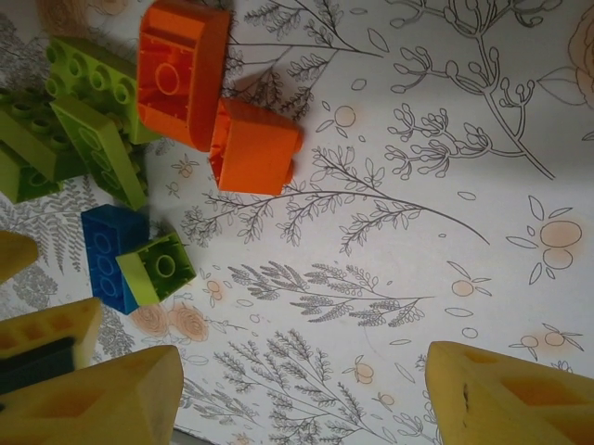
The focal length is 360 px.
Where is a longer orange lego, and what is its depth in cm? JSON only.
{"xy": [182, 32], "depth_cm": 14.9}
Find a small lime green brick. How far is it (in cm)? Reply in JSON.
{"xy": [23, 183], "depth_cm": 22.2}
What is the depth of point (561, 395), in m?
0.067
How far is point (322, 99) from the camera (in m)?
0.154
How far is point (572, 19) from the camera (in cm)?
11.2
